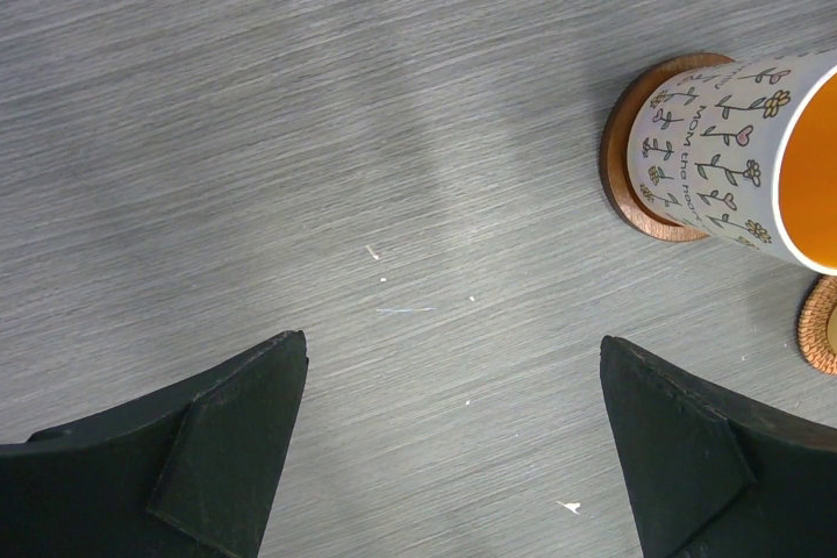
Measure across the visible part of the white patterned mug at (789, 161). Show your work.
Actual size ≈ 8.1 cm
Edge pixels: (789, 56), (789, 260)
Size in pixels = 260 - 56 = 204 px
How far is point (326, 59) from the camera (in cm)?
25.9
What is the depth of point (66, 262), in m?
0.266
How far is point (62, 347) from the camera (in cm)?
27.9
